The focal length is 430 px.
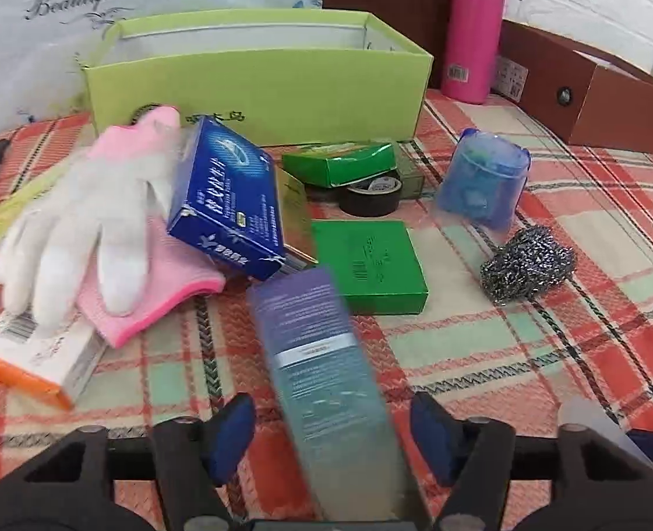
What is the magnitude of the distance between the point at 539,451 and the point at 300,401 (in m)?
0.087

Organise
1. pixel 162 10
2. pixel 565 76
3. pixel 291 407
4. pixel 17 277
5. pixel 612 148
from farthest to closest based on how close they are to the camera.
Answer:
pixel 612 148, pixel 565 76, pixel 162 10, pixel 17 277, pixel 291 407

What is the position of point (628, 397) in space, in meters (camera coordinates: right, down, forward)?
(0.185, 0.077, 0.208)

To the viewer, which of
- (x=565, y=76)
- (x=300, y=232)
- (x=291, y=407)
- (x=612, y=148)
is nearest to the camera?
(x=291, y=407)

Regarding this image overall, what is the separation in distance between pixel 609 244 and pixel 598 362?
0.489 ft

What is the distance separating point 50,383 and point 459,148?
29.3 centimetres

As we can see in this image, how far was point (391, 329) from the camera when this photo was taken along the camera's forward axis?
233 mm

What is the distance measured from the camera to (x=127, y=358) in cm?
19.8

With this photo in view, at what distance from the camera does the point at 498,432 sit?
3.54 inches

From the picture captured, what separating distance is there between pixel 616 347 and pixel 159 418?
277 millimetres

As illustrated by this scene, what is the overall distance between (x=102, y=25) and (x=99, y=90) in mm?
171

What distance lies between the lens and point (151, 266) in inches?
8.06

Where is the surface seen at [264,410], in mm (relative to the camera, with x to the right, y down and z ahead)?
(-28, 65, 187)

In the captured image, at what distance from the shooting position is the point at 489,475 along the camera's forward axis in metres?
0.072

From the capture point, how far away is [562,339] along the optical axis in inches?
9.43

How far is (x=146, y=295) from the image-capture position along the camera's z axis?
0.653 ft

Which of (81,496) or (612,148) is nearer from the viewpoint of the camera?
(81,496)

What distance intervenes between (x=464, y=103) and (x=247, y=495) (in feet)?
1.578

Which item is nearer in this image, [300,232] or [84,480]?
[84,480]

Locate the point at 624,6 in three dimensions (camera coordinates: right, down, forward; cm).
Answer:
(51.0, -46.3, 51.6)

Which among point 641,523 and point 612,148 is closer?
point 641,523

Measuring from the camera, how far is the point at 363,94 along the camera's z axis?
0.341m

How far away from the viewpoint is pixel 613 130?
453mm
